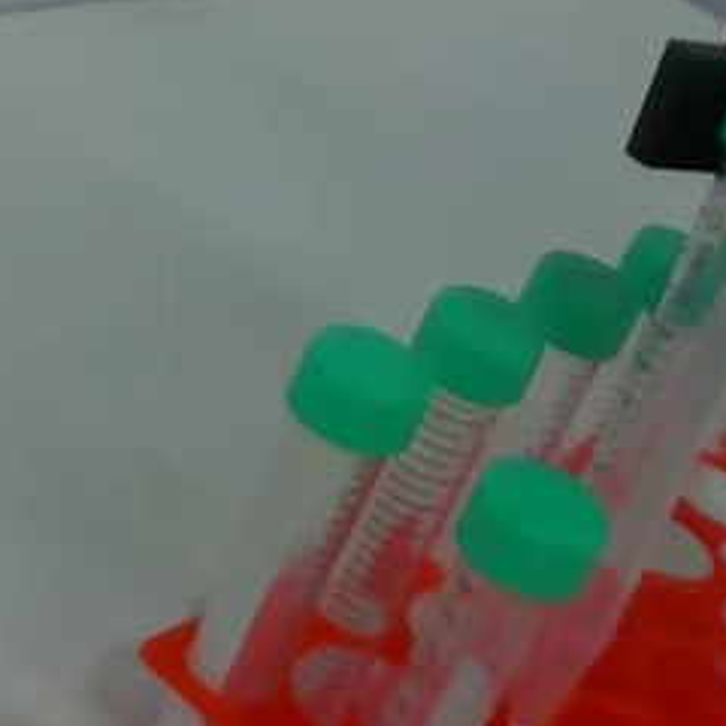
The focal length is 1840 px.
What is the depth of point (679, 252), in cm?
35.7
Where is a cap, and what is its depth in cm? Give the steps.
Pixel: (530, 527)
Edge pixels: (469, 498), (596, 562)
Size in the image = √((596 - 469)² + (562 - 498)²) = 142 px
True size ≈ 2.0 cm
Distance from the camera = focal length × true size / size in the image = 1840 × 2.0 / 142 = 25.9 cm
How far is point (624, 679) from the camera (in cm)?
36.5
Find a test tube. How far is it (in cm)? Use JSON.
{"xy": [361, 391], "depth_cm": 27.3}
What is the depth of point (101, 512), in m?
0.42
